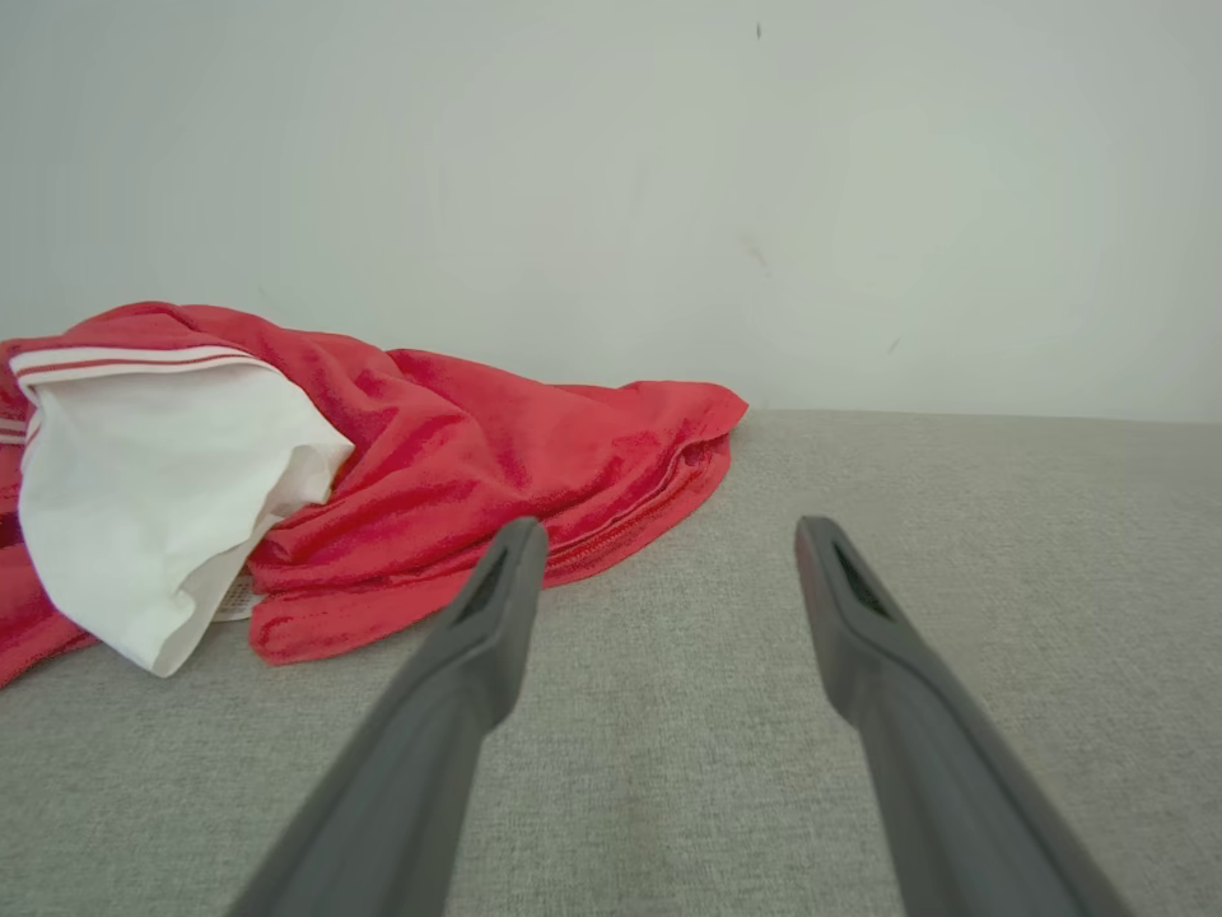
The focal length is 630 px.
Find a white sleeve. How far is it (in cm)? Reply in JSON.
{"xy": [148, 497], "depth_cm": 22.7}
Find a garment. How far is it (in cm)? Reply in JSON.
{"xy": [477, 447], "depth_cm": 27.1}
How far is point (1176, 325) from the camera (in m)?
0.635
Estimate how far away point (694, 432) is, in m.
0.331
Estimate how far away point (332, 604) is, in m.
0.222
